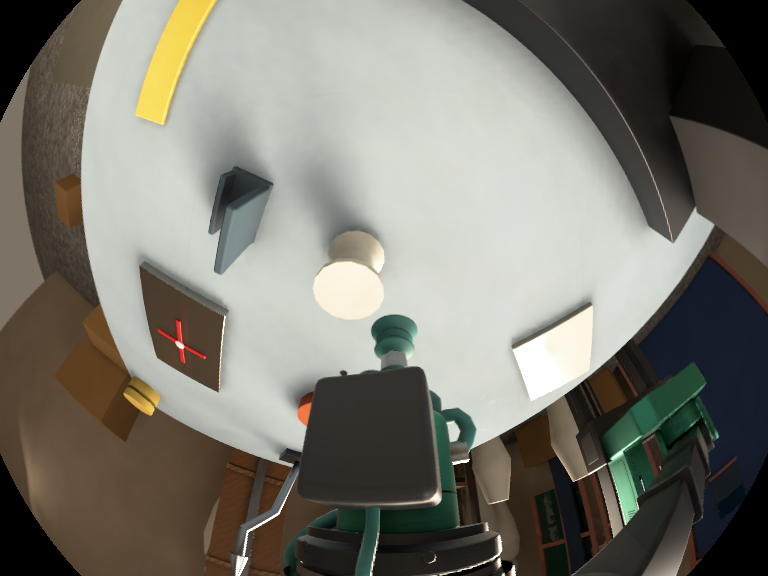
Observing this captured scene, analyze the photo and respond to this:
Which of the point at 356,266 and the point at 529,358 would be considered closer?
the point at 356,266

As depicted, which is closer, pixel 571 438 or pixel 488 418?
pixel 488 418

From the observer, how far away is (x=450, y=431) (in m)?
0.428

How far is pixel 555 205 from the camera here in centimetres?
17.8

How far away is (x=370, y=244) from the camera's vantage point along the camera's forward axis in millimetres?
194

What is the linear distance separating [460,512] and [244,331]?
10.901 ft

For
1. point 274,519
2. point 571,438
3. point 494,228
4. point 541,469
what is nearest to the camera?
point 494,228

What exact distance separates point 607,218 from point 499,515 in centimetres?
294.5

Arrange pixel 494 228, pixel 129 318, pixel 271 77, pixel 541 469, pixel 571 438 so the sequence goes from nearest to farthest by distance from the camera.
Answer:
pixel 271 77 → pixel 494 228 → pixel 129 318 → pixel 571 438 → pixel 541 469

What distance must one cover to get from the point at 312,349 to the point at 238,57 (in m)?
0.303

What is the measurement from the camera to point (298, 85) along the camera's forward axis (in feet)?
0.429

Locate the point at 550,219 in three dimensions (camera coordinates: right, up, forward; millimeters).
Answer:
(149, 61, 186)

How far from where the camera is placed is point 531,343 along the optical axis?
26.7 centimetres

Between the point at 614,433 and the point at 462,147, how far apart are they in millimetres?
839

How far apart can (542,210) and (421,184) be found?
0.110m

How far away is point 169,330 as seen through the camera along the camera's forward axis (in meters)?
0.262

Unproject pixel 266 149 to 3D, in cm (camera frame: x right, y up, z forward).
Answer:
(-9.0, 10.6, 15.8)

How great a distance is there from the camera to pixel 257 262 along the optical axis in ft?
0.707

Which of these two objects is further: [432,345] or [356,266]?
[432,345]

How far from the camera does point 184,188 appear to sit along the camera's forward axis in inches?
6.63

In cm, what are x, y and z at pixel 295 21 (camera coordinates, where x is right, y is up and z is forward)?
(-6.3, 19.0, 9.8)

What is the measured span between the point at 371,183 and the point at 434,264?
0.288 feet

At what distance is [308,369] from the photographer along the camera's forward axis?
30.7cm
